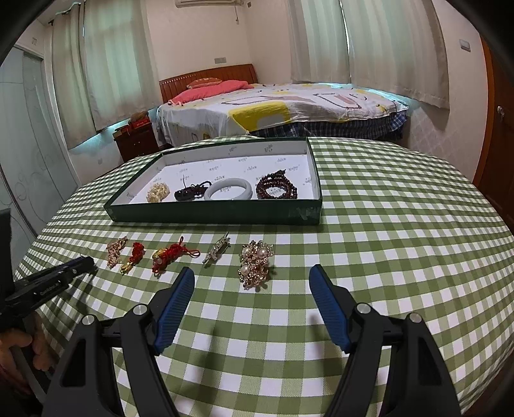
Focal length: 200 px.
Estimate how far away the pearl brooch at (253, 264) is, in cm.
18.7
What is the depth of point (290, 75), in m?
1.866
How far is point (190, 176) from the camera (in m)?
0.359
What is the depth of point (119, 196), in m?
0.301
